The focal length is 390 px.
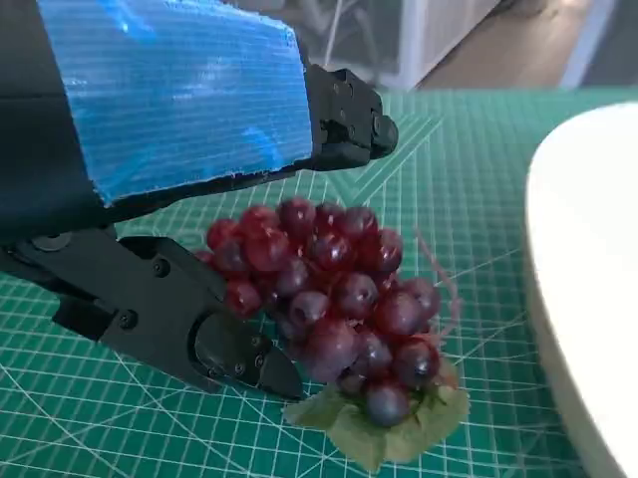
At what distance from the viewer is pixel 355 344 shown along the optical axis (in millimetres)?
136

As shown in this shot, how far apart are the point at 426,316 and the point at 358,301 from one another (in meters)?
0.029

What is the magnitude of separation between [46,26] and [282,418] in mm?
156

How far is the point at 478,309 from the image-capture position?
19.2 centimetres

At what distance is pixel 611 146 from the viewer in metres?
0.192

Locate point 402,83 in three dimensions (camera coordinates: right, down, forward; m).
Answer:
(0.332, -0.622, 1.528)

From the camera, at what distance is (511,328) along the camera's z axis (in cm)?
18.3

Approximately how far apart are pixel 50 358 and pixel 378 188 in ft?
0.681

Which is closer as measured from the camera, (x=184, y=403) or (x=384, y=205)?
(x=184, y=403)

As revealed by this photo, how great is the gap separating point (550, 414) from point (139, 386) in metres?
0.178

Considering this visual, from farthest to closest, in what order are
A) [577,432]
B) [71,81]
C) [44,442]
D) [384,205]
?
1. [384,205]
2. [44,442]
3. [577,432]
4. [71,81]

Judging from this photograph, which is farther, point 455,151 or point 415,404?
point 455,151

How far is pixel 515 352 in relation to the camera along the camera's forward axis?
175 millimetres

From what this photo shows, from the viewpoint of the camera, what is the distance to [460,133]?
11.47 inches

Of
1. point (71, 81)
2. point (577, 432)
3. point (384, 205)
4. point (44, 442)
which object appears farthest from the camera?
point (384, 205)

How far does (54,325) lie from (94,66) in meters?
0.204

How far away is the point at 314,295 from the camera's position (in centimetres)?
14.8

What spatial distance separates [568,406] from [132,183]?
0.141 m

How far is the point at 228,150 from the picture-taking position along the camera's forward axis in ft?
0.217

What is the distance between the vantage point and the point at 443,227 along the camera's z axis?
23.0 centimetres

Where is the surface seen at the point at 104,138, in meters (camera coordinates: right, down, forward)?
(-0.029, -0.014, 0.052)

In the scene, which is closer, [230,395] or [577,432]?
[577,432]

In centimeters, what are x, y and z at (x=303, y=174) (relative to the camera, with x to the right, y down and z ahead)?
(-1.0, -4.7, 27.5)
